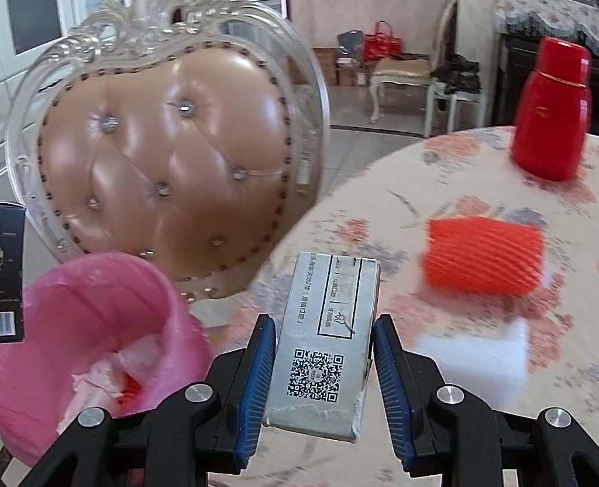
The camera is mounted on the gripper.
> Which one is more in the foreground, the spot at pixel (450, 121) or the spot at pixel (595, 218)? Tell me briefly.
The spot at pixel (595, 218), I think.
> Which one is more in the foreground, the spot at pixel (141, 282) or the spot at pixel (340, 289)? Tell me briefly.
The spot at pixel (340, 289), I think.
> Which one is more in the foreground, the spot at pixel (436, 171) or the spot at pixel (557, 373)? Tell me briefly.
The spot at pixel (557, 373), I think.
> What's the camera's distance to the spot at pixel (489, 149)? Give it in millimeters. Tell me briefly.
Somewhere near 584 millimetres.
